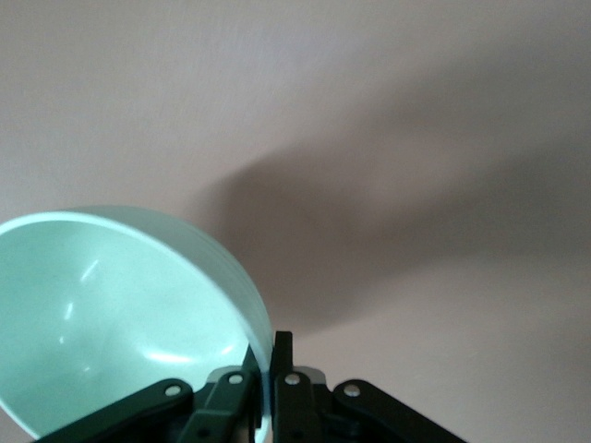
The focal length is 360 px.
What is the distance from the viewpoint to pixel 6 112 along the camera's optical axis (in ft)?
0.824

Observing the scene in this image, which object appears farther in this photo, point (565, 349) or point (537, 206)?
point (565, 349)

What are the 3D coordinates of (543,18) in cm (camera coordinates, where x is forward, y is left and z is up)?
(18.5, -12.8, 10.7)

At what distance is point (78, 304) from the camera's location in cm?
16.3

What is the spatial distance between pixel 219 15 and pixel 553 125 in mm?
203

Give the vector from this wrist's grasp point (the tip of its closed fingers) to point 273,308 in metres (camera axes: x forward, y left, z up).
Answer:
(0.113, 0.008, -0.007)

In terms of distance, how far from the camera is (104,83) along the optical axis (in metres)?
0.233

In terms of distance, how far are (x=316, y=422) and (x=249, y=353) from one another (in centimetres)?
5.1

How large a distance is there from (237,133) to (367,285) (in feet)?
0.455

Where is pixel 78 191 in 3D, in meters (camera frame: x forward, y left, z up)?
(0.266, 0.165, 0.024)

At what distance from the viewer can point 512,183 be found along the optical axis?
0.217m

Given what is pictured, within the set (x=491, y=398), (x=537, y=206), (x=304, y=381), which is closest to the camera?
(x=304, y=381)

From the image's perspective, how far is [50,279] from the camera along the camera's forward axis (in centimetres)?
15.2

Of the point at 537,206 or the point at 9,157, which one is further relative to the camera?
the point at 9,157

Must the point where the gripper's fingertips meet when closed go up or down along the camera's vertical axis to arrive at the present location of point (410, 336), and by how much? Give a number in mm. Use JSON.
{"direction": "down", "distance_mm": 26}

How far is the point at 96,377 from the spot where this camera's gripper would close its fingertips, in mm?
85

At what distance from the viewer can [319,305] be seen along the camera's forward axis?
0.270m

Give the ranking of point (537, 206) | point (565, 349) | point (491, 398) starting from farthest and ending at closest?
point (491, 398)
point (565, 349)
point (537, 206)

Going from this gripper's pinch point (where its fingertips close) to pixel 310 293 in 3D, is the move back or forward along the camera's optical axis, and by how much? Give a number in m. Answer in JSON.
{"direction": "forward", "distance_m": 0.103}

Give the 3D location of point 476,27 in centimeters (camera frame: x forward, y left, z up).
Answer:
(19.1, -9.7, 10.6)

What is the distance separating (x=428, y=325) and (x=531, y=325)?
70 millimetres

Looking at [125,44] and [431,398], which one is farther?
[431,398]

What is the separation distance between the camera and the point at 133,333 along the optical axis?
6.93 inches

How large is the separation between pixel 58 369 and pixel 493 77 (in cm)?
26.4

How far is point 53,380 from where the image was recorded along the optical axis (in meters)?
0.155

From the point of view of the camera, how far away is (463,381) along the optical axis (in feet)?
0.903

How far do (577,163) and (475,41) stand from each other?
9.4 centimetres
